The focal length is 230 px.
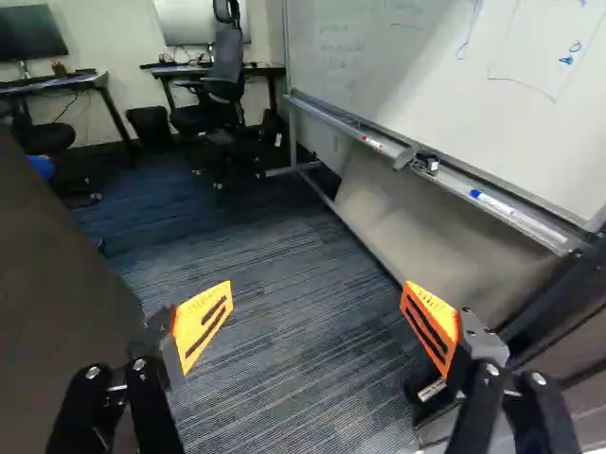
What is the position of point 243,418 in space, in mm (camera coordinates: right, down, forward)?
(-232, 629, 769)

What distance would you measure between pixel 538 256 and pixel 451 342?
847mm

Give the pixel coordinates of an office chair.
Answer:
(227, 72)

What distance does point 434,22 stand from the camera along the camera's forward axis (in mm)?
612

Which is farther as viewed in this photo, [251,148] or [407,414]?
[251,148]

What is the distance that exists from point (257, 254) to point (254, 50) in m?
2.545

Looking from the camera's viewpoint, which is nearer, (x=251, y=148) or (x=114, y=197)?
(x=114, y=197)

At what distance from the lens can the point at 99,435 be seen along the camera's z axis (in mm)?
86

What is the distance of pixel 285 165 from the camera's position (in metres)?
2.323

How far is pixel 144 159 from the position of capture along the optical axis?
241.2cm

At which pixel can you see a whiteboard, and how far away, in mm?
(454, 94), 623 mm

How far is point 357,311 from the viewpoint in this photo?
1086mm

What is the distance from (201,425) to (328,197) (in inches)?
54.82

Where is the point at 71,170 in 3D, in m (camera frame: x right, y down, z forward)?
(-2.364, -0.650, 2.165)

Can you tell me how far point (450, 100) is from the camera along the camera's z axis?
25.18 inches

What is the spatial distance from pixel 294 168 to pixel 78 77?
6.647 ft

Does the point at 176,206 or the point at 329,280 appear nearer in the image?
the point at 329,280

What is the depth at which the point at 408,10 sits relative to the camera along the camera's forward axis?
26.44 inches

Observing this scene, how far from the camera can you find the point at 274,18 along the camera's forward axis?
7.411 feet
